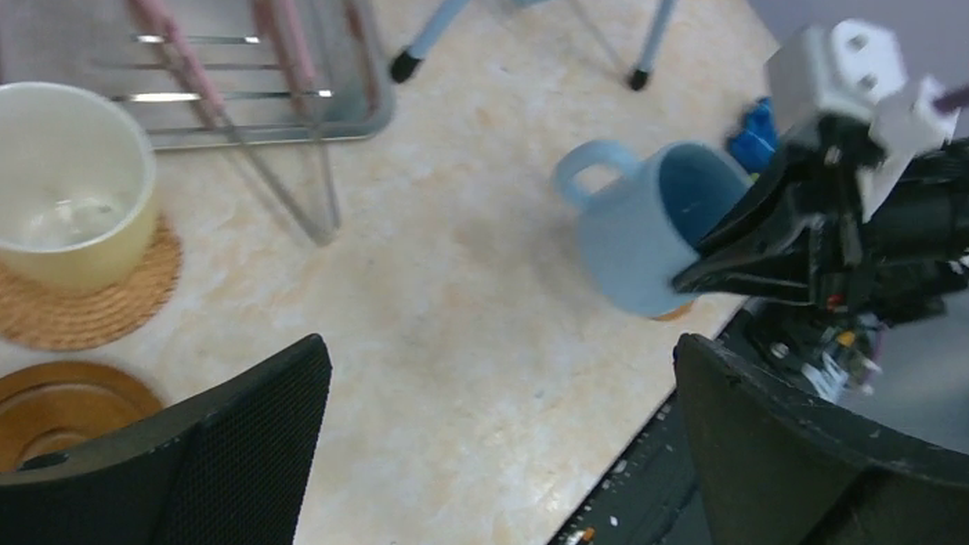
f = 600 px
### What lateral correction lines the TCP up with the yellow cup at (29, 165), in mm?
246 millimeters left

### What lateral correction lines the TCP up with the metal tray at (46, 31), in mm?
289 millimeters left

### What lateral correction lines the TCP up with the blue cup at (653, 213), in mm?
91 millimeters right

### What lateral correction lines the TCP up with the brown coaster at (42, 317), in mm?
254 millimeters left

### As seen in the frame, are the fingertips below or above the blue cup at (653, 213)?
Below

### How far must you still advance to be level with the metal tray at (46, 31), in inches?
Approximately 10.9 inches

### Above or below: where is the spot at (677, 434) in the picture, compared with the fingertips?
Below

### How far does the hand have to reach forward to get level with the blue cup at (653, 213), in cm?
Approximately 17.9 centimeters

